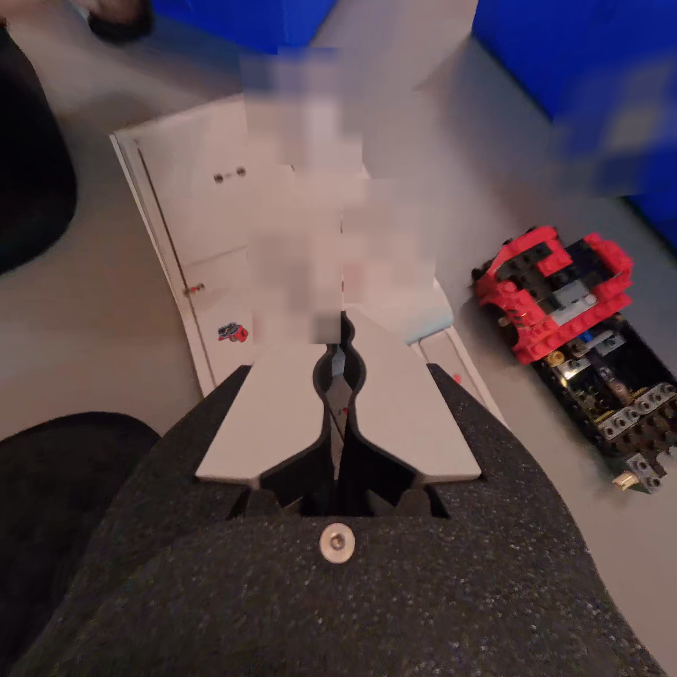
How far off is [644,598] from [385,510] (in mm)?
123

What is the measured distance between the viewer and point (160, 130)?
18.4 centimetres

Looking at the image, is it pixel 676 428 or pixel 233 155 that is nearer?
pixel 676 428

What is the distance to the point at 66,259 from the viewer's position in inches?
6.37

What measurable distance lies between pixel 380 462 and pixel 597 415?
0.144 m

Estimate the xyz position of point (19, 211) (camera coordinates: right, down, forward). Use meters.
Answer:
(-0.161, -0.064, 0.152)

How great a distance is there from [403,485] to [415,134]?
210mm

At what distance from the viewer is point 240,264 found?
0.162m

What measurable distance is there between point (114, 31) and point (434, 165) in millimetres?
181

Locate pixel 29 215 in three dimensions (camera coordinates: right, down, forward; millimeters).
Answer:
(-158, -63, 154)

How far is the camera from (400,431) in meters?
0.073

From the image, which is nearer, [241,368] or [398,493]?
[398,493]

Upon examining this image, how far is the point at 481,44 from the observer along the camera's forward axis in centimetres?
21.3

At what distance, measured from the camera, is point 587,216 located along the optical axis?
0.588ft

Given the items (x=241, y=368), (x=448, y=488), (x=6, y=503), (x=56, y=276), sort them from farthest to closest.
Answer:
(x=56, y=276) → (x=6, y=503) → (x=241, y=368) → (x=448, y=488)

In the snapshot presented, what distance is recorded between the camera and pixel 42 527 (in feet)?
0.377

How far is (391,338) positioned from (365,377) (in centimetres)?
2.4

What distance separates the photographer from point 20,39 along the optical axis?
0.651 feet

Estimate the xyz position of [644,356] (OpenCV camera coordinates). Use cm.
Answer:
(15.7, 0.9, 15.0)

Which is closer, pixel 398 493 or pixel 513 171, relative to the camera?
pixel 398 493

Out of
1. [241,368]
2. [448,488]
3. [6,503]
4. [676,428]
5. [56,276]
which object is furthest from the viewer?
[56,276]

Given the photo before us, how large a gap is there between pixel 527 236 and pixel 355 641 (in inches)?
6.69

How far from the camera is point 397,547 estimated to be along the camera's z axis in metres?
0.049
